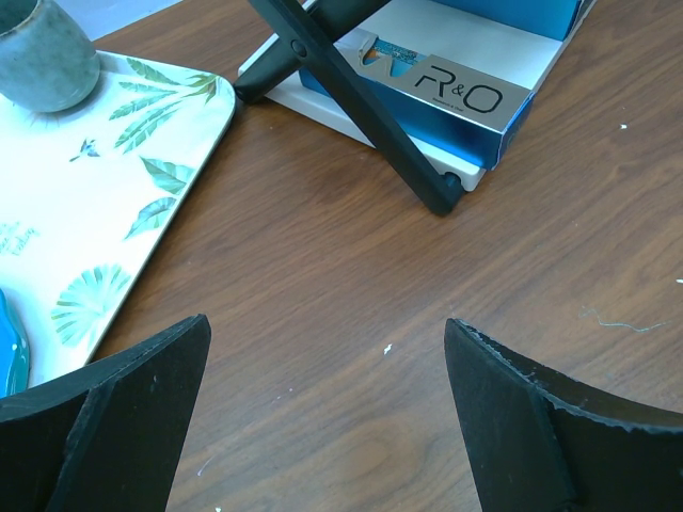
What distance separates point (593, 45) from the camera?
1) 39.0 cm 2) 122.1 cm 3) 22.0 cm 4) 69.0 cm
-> 1
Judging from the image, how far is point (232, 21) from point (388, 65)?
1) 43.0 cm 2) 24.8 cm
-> 2
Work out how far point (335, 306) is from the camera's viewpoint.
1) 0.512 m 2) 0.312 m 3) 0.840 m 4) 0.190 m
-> 2
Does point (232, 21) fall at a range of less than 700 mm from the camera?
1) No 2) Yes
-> 2
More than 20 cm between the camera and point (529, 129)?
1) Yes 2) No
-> 1
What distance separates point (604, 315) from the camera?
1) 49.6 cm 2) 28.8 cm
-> 2
